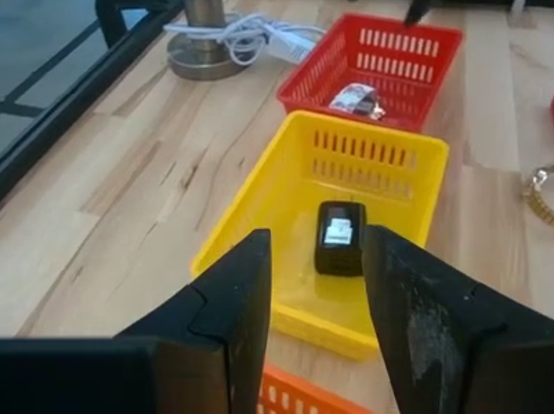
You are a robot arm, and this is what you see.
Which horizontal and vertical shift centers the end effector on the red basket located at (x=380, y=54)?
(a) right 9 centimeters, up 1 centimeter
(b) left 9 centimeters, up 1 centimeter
(a) right 9 centimeters, up 1 centimeter
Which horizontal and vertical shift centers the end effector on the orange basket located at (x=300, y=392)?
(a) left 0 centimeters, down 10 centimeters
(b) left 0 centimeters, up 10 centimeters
(a) left 0 centimeters, down 10 centimeters
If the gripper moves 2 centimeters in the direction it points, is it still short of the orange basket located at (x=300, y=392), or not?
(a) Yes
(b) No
(a) Yes
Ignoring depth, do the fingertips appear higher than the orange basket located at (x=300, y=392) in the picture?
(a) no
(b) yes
(b) yes
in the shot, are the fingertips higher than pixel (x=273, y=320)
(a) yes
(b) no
(a) yes
